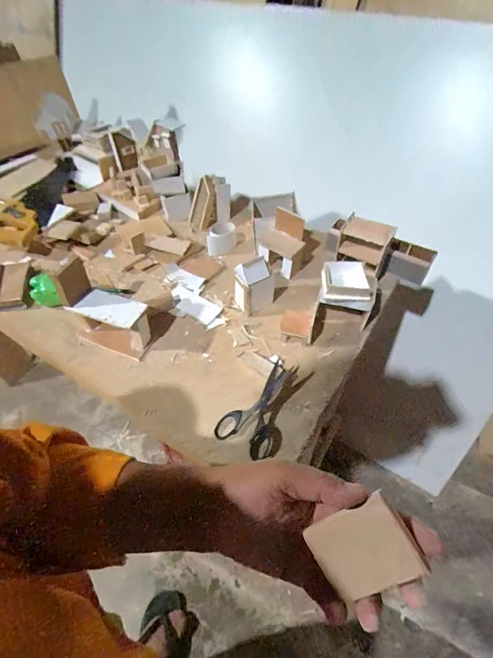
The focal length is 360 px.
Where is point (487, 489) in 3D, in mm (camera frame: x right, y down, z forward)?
(796, 529, 1174)

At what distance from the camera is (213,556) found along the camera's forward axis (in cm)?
107.0

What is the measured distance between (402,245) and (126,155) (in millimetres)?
644

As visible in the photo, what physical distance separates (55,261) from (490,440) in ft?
4.608

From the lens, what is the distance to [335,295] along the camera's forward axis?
556 millimetres

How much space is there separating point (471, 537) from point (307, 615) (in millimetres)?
531

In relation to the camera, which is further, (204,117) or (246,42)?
(204,117)

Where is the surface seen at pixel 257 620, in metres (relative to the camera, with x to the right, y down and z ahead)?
(0.030, 0.787, 0.963)

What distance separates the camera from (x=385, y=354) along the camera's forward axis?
3.674 feet

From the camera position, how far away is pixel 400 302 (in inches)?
41.48

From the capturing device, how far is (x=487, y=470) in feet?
3.917

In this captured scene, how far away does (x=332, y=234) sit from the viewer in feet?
2.257

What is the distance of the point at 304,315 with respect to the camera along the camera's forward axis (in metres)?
0.592

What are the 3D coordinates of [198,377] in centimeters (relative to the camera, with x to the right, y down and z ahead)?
(-7.6, 7.6, 55.8)

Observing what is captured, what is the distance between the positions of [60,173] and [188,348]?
596mm

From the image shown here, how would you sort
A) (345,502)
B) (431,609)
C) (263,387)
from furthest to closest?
1. (431,609)
2. (263,387)
3. (345,502)

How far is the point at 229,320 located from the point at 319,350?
0.164 metres

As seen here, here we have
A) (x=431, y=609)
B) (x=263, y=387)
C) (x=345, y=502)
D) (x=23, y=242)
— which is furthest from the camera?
(x=431, y=609)

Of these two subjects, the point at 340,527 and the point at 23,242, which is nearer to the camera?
the point at 340,527

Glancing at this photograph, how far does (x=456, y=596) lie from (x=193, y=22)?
1473 mm

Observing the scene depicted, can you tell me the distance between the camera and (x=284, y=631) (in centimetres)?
94.3

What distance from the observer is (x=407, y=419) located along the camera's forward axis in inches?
43.44

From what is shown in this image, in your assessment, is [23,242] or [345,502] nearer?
[345,502]
